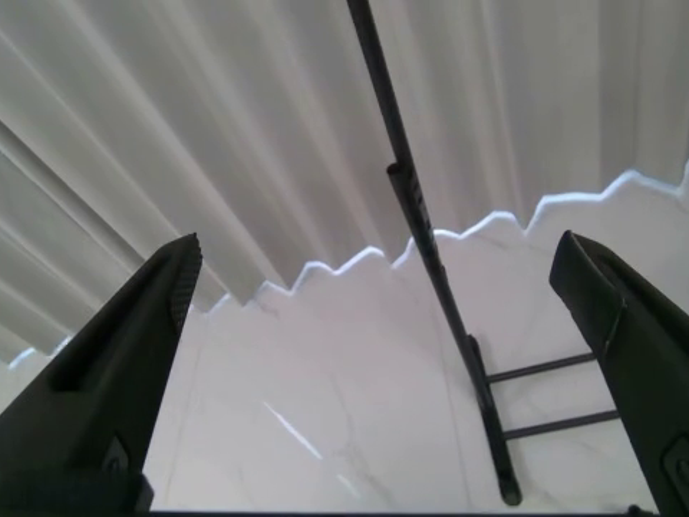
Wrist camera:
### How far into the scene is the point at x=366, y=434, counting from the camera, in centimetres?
113.9 cm

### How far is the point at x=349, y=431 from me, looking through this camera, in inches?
45.7 in

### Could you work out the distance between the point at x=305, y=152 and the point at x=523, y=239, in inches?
26.7 in

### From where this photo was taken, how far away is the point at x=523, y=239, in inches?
53.8 in

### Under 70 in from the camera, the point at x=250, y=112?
yes

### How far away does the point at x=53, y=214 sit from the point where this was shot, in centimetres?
133.5 cm

